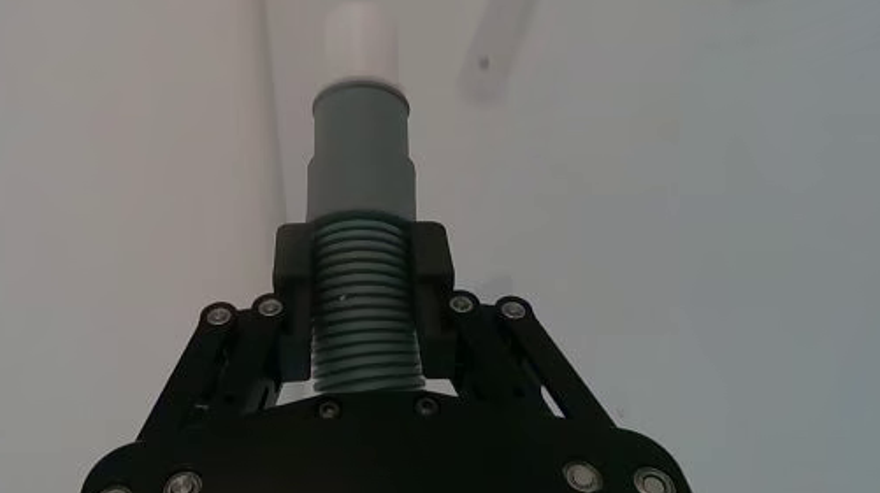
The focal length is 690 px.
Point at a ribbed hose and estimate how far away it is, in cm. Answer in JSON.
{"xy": [364, 337], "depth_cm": 14.6}
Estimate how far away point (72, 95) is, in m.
0.396
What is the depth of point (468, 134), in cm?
30.4
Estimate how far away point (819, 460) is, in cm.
18.9
